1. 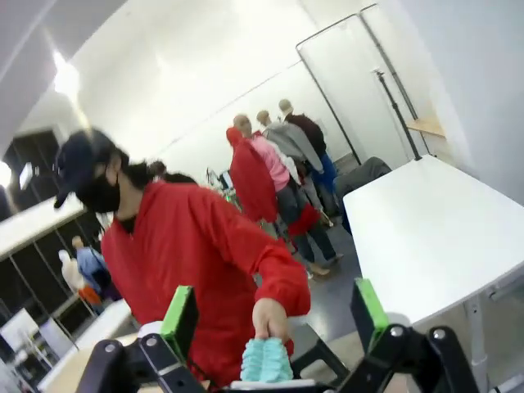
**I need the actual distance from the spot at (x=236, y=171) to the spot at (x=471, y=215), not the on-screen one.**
Approximately 1.89 m

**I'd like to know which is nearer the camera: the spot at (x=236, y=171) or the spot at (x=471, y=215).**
The spot at (x=471, y=215)

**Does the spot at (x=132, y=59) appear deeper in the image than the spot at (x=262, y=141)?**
Yes

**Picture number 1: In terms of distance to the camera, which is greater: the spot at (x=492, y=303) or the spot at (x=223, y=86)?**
The spot at (x=223, y=86)

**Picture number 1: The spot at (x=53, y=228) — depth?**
Approximately 5.43 m

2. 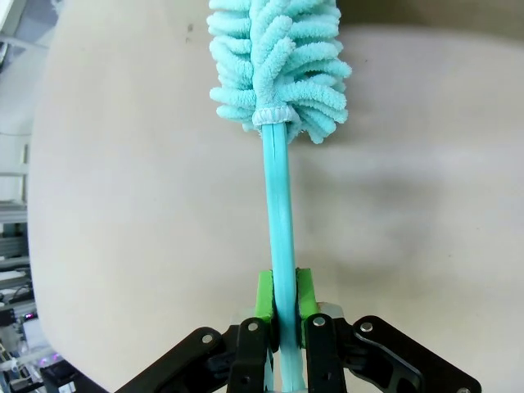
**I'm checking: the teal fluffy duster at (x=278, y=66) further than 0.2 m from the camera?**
No

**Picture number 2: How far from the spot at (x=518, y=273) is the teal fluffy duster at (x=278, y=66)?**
Approximately 0.20 m

